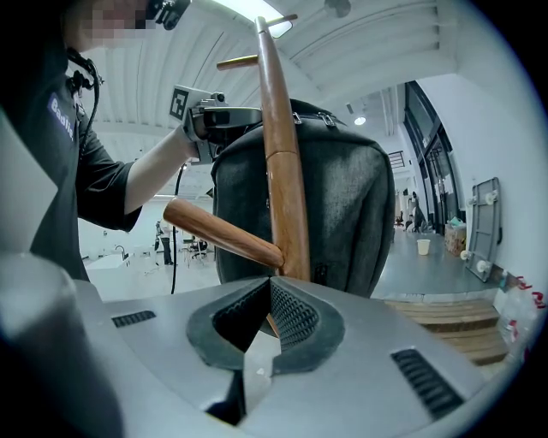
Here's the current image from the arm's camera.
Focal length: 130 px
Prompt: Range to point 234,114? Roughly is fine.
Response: 162 millimeters

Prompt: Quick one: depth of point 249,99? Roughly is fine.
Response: 1460 millimeters

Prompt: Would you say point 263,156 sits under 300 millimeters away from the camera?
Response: yep

